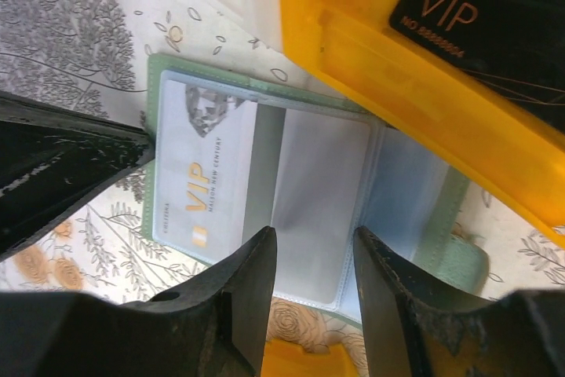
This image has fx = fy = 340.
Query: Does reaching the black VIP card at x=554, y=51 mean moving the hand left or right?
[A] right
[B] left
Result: A
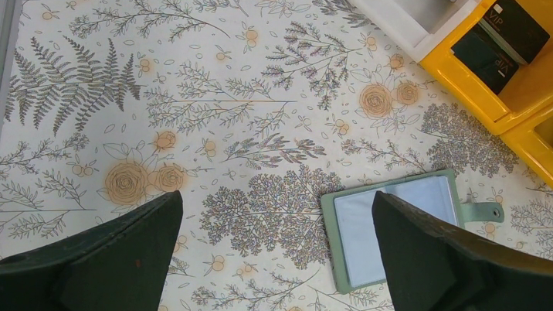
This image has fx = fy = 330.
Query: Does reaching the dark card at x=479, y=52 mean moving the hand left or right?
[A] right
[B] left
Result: A
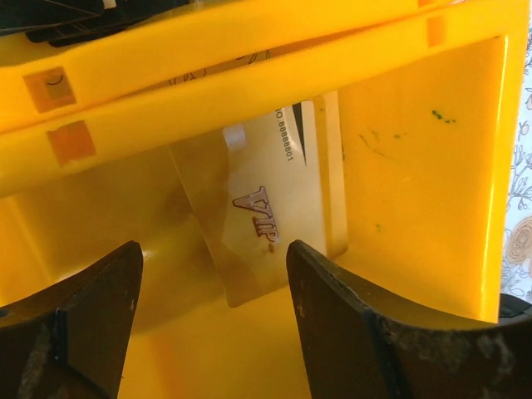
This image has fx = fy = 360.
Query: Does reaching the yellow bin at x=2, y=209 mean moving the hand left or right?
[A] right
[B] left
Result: B
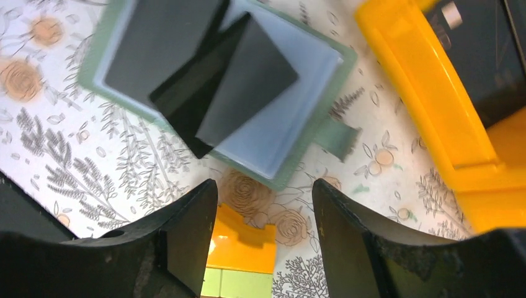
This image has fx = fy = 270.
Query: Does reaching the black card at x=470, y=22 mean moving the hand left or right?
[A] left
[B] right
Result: B
